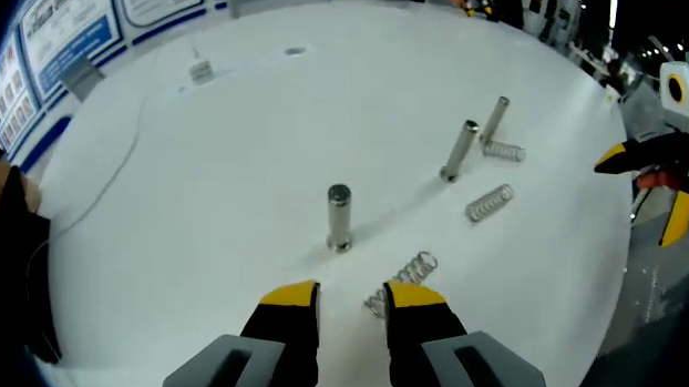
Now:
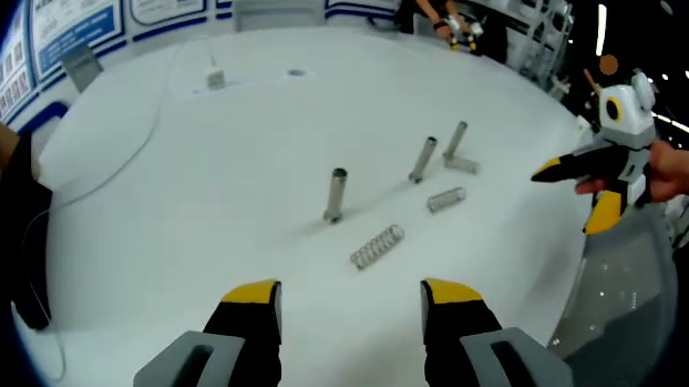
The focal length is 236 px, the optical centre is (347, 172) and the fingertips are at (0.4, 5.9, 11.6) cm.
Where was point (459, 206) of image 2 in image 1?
[504, 210]
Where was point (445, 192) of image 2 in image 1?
[488, 193]
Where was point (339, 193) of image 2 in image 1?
[343, 215]
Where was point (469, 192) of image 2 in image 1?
[515, 189]
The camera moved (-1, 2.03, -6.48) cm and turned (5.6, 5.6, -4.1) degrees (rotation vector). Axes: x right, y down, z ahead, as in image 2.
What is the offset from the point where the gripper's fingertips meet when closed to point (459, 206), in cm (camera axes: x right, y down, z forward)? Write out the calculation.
In image 1: (504, 210)
Lens distortion: too large to triangulate
Depth ≈ 24.5 cm
Right of the camera ≈ 12.7 cm
Down from the camera ≈ 3.9 cm
Offset = (right, down, depth) - fingertips = (12.7, 3.9, 24.5) - (0.4, 5.9, 11.6) = (12.3, -2.0, 12.9) cm
Between the fingers? no
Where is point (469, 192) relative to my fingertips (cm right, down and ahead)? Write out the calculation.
In image 1: (515, 189)
Lens distortion: significant, but it mostly cancels in the depth
With the camera's turn undone = (515, 189) rotated by (-5.6, -5.6, 4.1) degrees = (482, 221)
Shift in y = 221 - 192 = 29 px
Pixels from centre = 221 - 172 = 49 px
Depth = (focal length · move down - pixels from centre · move ahead) / shift = (236 · 2.03 - 49 · (-6.48)) / 29 = (479.08 - (-317.52)) / 29 = 796.6 / 29 = 27.5 cm
Right of the camera ≈ 15.7 cm
Down from the camera ≈ 2.6 cm
Offset = (right, down, depth) - fingertips = (15.7, 2.6, 27.5) - (0.4, 5.9, 11.6) = (15.3, -3.3, 15.9) cm
Between the fingers? no
